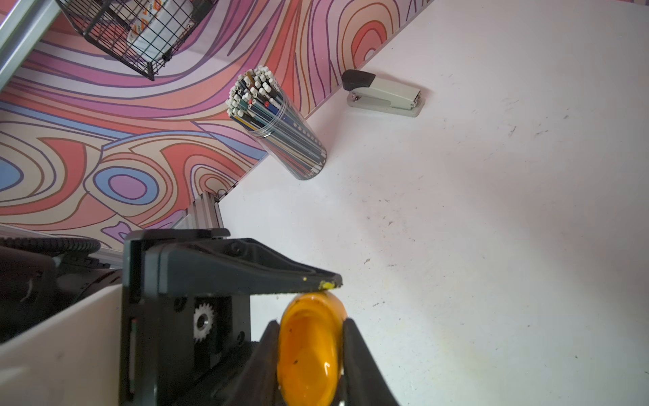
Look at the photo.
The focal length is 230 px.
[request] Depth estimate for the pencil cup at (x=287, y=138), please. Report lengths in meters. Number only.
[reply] 0.369
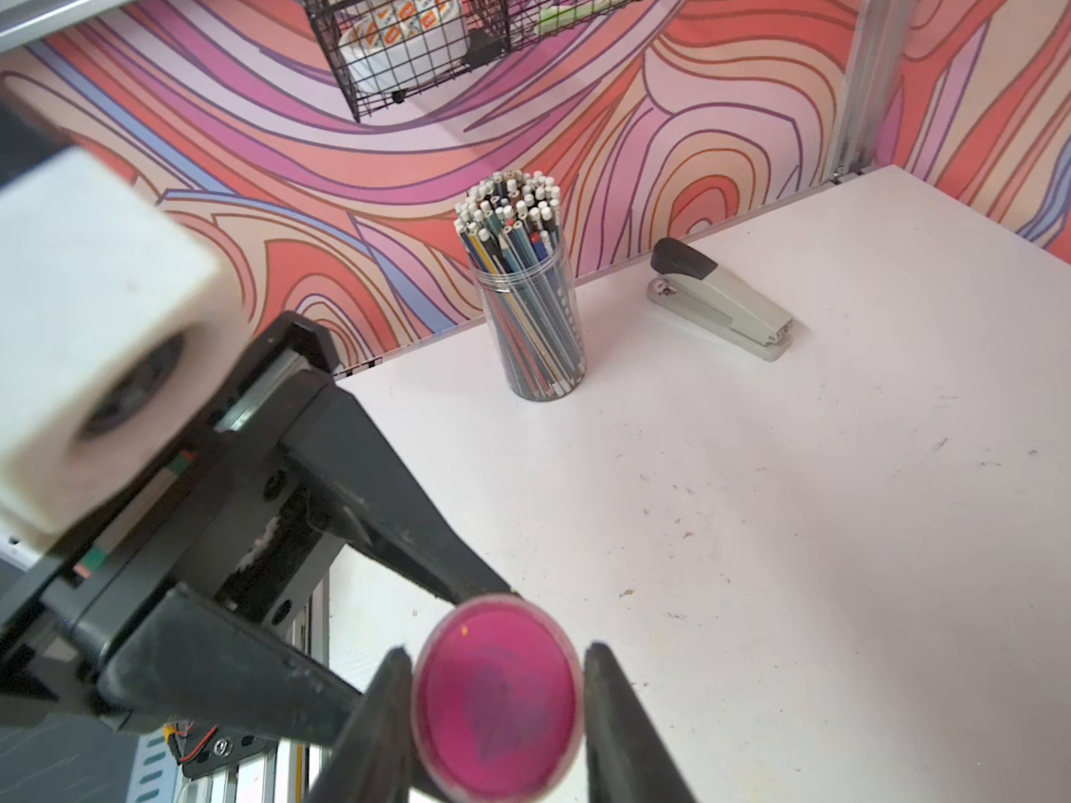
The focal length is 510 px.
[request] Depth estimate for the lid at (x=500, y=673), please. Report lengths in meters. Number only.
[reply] 0.094
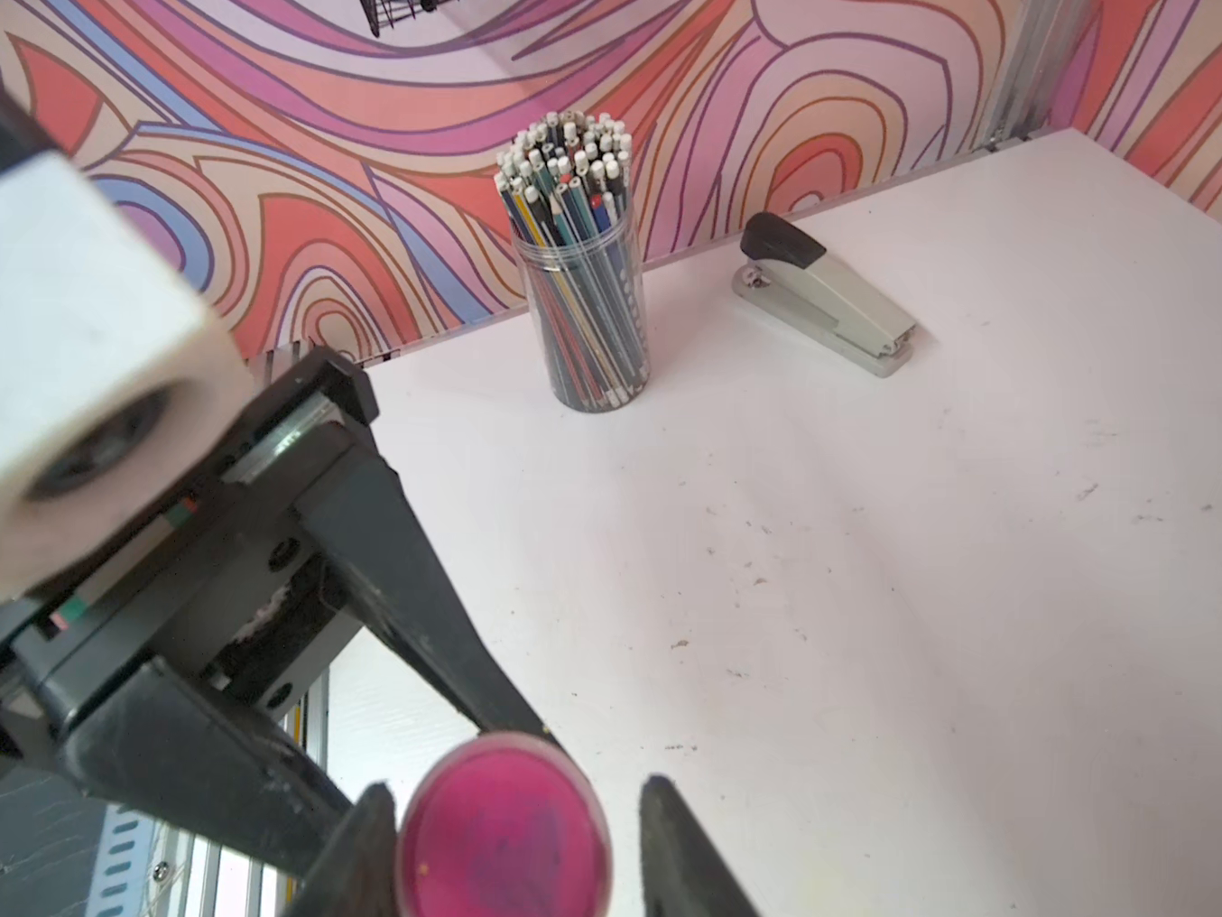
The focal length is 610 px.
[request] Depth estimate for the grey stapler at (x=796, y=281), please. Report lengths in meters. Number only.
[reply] 0.467
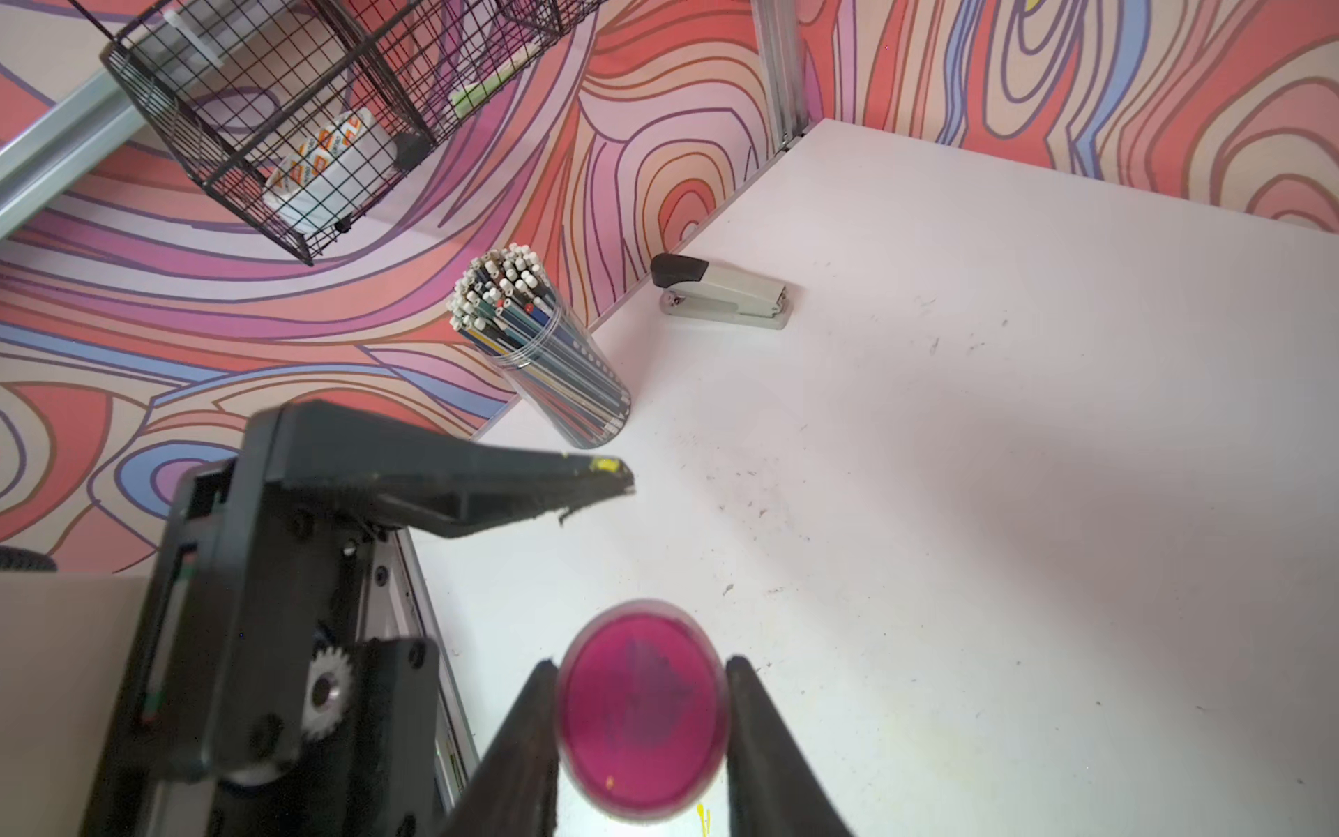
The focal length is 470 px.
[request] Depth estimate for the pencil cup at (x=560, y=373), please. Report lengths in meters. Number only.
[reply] 0.410
